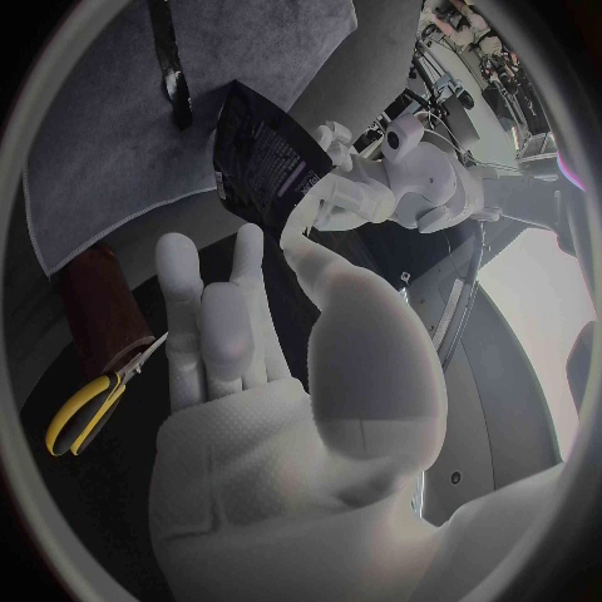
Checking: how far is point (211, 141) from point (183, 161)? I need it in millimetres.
38
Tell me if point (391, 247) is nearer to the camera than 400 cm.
Yes
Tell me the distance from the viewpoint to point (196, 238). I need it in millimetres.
292
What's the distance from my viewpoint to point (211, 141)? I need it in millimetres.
151
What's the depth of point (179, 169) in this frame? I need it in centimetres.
14.6
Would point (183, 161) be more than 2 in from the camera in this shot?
Yes
